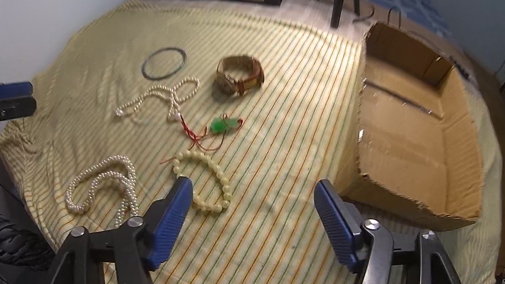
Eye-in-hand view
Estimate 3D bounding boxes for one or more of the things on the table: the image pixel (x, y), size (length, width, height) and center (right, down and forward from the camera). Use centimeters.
- brown wristwatch: [228, 84]; [6.1, 5.6, 2.0]; [-1.8, -8.4, 25.4] cm

